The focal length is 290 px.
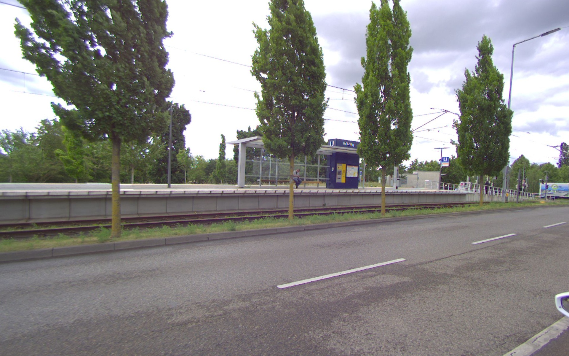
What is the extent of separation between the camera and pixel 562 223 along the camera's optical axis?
1110 centimetres

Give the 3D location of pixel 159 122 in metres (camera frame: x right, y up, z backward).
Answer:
(-3.42, 1.47, -7.83)

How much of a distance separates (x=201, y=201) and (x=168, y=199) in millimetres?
1550

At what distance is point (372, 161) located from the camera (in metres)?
13.1

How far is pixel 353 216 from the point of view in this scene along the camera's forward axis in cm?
1075

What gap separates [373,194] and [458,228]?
40.6 ft

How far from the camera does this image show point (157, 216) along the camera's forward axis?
12.0 meters

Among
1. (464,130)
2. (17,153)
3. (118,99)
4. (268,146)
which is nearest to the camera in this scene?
(118,99)

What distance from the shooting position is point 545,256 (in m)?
6.01

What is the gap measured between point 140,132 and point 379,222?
7955mm

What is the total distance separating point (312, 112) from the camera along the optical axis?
9.48 metres

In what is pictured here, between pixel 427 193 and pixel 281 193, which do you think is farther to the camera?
pixel 427 193

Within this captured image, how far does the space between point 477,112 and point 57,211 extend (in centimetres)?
2469

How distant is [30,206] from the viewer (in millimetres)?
10825

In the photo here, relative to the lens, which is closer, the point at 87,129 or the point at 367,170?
the point at 87,129

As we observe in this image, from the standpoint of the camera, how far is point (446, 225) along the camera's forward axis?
10.0m

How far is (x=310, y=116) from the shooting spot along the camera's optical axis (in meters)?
9.48

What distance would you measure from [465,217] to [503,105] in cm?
1085

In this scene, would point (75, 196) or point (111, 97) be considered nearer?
point (111, 97)

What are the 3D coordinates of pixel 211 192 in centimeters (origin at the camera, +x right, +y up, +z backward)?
(-360, -58, -1401)

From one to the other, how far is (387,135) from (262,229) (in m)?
7.22

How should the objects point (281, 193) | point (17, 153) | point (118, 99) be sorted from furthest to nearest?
point (17, 153) → point (281, 193) → point (118, 99)

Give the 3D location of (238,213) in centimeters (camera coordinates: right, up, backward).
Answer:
(-234, -153, -1403)
